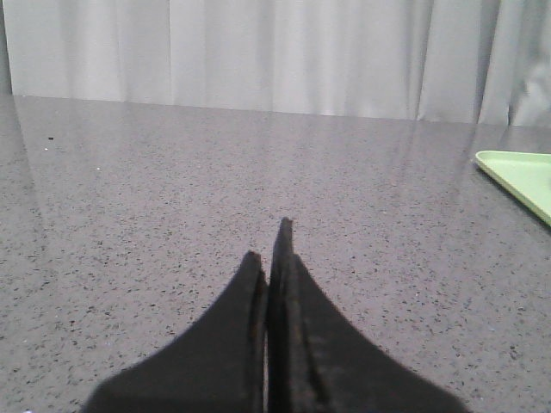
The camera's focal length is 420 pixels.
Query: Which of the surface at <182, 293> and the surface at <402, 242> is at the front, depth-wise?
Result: the surface at <182, 293>
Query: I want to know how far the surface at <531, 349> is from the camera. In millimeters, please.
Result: 231 millimetres
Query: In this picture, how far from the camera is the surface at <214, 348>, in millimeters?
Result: 70 millimetres
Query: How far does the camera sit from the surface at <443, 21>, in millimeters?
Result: 695 millimetres
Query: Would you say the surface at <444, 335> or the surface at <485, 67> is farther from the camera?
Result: the surface at <485, 67>
